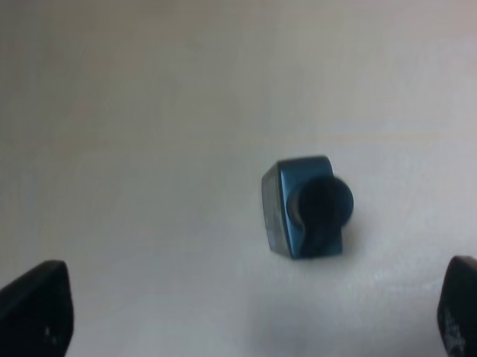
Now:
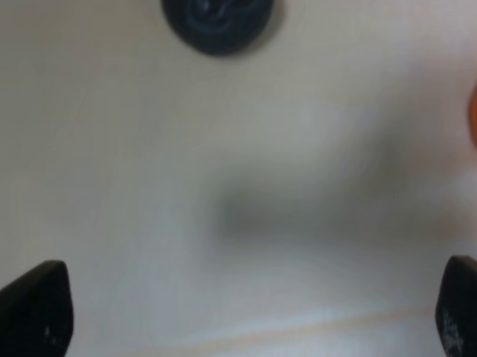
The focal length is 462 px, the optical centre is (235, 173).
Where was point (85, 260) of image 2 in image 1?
[215, 68]
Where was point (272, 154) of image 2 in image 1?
[354, 10]
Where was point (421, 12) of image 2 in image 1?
out of view
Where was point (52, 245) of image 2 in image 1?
[194, 54]
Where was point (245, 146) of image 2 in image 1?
[335, 2]
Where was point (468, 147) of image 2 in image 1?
out of view
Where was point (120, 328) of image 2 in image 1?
[234, 121]
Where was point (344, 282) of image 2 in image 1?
[404, 109]
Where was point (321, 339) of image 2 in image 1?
[385, 151]
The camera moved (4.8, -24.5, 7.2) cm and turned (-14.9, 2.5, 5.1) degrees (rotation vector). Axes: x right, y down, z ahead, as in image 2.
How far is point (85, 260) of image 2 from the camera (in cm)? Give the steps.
Same point in image 1: (215, 68)
Lens distortion: small
With the camera's turn undone = (215, 68) rotated by (14.9, -2.5, -5.1) degrees = (176, -67)
Shift in y = -67 - 260 = -327 px
Pixels from centre = -67 - 173 = -240 px
Depth = (focal length * move down - pixels from centre * move ahead) / shift = (462 * (-24.5) - (-240) * 7.2) / (-327) = (-11319 - (-1728)) / (-327) = -9591 / (-327) = 29.3 cm
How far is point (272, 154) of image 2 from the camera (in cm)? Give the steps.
Same point in image 1: (354, 10)
Lens distortion: small
With the camera's turn undone = (354, 10) rotated by (14.9, -2.5, -5.1) degrees = (325, -151)
Shift in y = -151 - 154 = -305 px
Pixels from centre = -151 - 173 = -324 px
Depth = (focal length * move down - pixels from centre * move ahead) / shift = (462 * (-24.5) - (-324) * 7.2) / (-305) = (-11319 - (-2332.8)) / (-305) = -8986.2 / (-305) = 29.5 cm
